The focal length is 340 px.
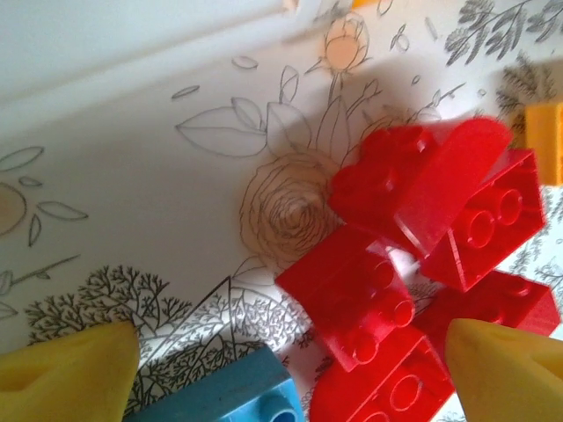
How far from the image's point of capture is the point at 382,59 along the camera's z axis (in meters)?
0.116

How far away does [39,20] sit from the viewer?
76 mm

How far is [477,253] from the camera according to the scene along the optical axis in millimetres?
119

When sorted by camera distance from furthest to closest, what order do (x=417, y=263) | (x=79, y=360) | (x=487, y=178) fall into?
(x=417, y=263), (x=487, y=178), (x=79, y=360)

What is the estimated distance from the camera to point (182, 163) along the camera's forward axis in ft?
0.306

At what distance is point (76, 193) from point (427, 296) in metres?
0.130

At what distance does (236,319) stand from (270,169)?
0.157ft

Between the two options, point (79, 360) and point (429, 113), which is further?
point (429, 113)

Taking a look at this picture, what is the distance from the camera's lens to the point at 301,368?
0.120m

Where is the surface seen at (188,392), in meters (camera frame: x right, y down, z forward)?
(-0.028, 0.053, 0.099)

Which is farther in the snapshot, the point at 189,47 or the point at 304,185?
the point at 304,185

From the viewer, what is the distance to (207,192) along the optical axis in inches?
3.83

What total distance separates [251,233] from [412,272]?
71mm

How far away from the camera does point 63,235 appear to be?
8.4 centimetres

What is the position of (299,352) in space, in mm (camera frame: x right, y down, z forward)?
(5, 49, 119)

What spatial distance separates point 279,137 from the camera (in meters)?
0.104
